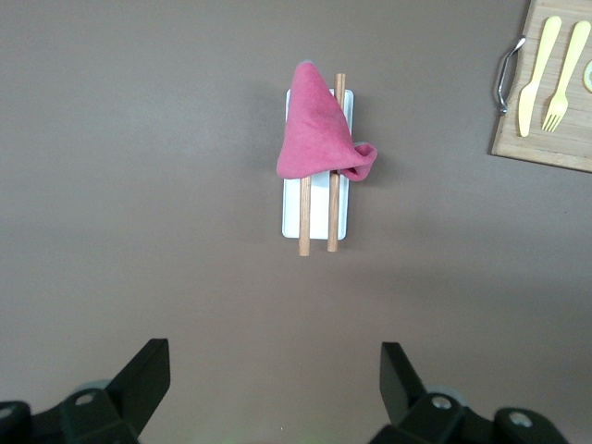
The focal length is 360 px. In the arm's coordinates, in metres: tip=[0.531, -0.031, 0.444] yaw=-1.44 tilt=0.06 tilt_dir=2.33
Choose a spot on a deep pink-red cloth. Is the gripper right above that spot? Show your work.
Deep pink-red cloth: pixel (319, 145)
Going straight down, the gripper lands at: (302, 243)
Gap right in the image ≈ 0.025 m
Gap up in the image ≈ 0.126 m
Image right, in the arm's axes = (cos(yaw), sin(yaw)) = (cos(-1.44), sin(-1.44)) = (0.130, -0.991)
Image up, in the arm's axes = (-sin(yaw), cos(yaw)) = (0.991, 0.130)
Move = gap right × image right + gap up × image up = 0.025 × (0.130, -0.991) + 0.126 × (0.991, 0.130) = (0.128, -0.008) m
New position = tip + move = (0.531, -0.031) + (0.128, -0.008) = (0.659, -0.039) m
Distance to move = √(0.128² + (-0.008)²) = 0.128 m
Lined up (within 0.02 m)? 0.128 ≥ 0.02, so no
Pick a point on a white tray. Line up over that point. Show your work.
White tray: pixel (319, 190)
Going straight down, the gripper lands at: (302, 243)
Gap right in the image ≈ 0.025 m
Gap up in the image ≈ 0.068 m
Image right, in the arm's axes = (cos(yaw), sin(yaw)) = (cos(-1.44), sin(-1.44)) = (0.130, -0.991)
Image up, in the arm's axes = (-sin(yaw), cos(yaw)) = (0.991, 0.130)
Move = gap right × image right + gap up × image up = 0.025 × (0.130, -0.991) + 0.068 × (0.991, 0.130) = (0.071, -0.016) m
New position = tip + move = (0.531, -0.031) + (0.071, -0.016) = (0.602, -0.047) m
Distance to move = √(0.071² + (-0.016)²) = 0.073 m
Already lined up (within 0.02 m)? 0.073 ≥ 0.02, so no
